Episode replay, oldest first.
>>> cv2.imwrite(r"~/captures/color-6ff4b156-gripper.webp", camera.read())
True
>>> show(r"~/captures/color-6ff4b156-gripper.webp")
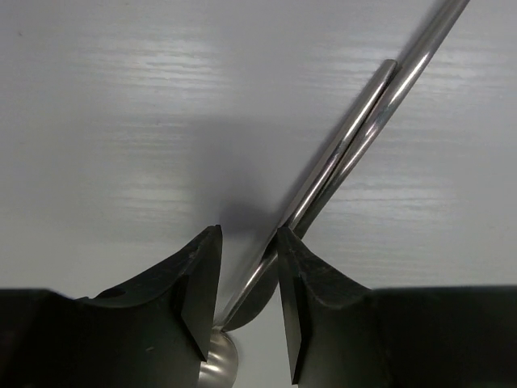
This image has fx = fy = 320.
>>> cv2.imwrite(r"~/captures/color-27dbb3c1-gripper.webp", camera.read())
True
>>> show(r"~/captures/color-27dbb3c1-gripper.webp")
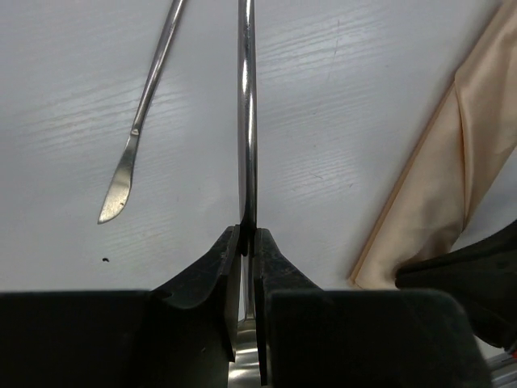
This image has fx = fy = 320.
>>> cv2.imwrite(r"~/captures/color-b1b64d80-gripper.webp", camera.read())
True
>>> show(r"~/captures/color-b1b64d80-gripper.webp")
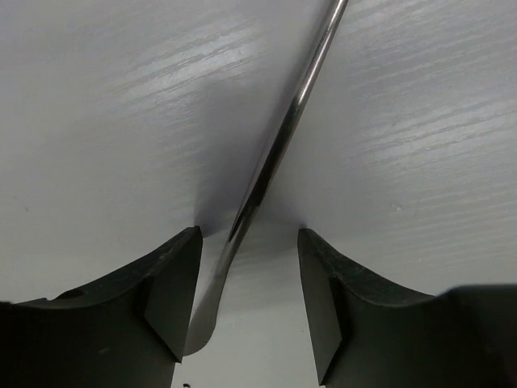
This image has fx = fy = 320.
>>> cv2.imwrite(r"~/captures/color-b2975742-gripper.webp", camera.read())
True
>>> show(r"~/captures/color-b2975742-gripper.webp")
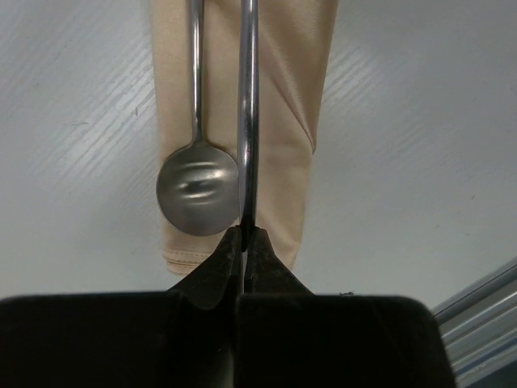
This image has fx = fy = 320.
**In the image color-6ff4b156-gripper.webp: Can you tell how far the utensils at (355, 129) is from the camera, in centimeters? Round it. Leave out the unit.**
14

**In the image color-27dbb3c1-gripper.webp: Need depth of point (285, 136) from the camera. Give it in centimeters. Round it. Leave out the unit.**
25

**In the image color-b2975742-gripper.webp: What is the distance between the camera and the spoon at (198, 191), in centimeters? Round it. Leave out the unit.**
17

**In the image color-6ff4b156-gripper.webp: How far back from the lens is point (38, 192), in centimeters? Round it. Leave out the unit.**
15

